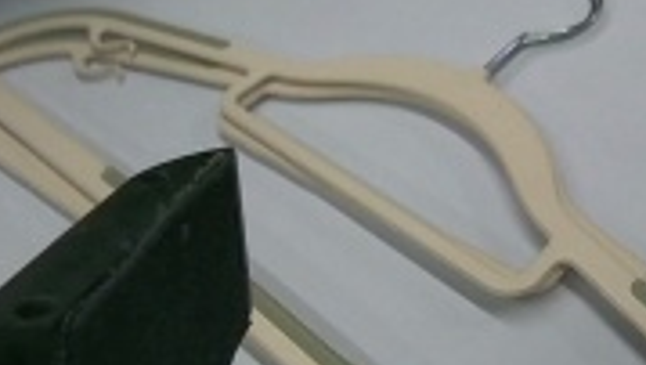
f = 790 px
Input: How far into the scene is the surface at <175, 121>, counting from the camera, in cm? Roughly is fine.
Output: 33 centimetres
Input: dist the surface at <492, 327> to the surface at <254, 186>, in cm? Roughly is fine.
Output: 11 centimetres
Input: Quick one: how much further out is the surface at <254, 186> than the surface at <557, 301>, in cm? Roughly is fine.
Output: 7 centimetres
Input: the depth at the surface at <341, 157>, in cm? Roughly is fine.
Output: 30 centimetres
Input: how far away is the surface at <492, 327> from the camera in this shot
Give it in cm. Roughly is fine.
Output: 23 centimetres
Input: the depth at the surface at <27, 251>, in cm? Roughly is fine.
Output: 30 centimetres
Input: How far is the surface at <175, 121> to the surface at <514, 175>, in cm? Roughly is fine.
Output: 14 centimetres
